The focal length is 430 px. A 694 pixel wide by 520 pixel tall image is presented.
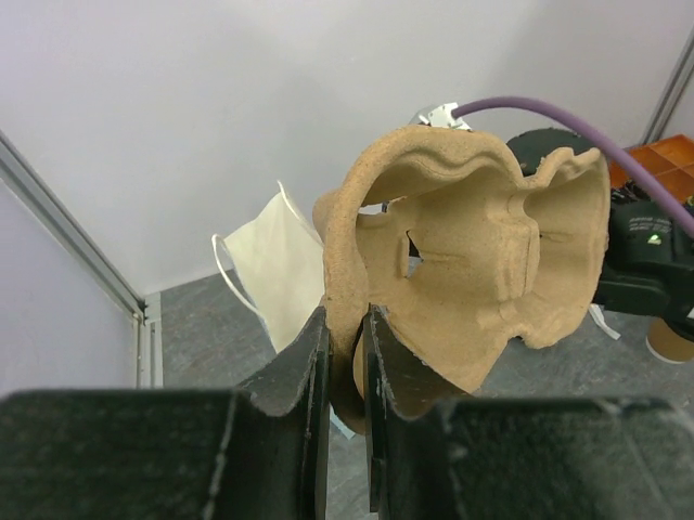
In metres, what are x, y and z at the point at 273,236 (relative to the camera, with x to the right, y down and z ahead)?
(-0.097, -0.031, 0.520)

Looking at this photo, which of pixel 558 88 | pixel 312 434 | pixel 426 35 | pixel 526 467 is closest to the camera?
pixel 526 467

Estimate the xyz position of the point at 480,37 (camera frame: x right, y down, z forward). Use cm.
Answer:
(20.9, -36.9, 69.2)

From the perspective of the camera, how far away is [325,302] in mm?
120

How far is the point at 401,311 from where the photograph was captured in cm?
19.5

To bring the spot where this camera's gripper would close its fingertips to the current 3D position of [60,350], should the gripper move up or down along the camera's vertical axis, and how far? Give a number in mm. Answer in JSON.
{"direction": "down", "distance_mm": 107}

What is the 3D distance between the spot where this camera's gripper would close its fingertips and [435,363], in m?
0.05

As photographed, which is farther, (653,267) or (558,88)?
(558,88)

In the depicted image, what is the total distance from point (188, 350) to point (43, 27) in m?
0.51

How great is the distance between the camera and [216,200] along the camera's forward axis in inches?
29.75

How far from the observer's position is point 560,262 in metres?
0.25

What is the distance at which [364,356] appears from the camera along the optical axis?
120 millimetres

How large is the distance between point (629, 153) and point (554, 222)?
2.736ft

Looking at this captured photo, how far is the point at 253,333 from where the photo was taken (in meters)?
0.75

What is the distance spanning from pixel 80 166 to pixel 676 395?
941 millimetres

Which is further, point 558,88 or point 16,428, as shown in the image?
point 558,88

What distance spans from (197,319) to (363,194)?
0.74 m

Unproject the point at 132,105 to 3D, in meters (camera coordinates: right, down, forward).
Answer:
(-0.315, -0.223, 0.601)

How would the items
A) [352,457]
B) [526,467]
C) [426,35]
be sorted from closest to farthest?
[526,467]
[352,457]
[426,35]

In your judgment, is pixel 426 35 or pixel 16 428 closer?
pixel 16 428

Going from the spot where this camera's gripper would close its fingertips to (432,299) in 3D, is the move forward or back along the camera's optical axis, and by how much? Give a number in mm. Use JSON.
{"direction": "forward", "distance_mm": 47}

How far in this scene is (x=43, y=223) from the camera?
643 mm

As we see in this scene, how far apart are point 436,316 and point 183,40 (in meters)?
0.56

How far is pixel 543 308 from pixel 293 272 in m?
0.31

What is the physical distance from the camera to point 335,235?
11.7cm

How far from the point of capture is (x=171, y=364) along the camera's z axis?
2.396 feet

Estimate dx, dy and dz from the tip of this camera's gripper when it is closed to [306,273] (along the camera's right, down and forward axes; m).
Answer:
(-0.051, -0.005, 0.333)
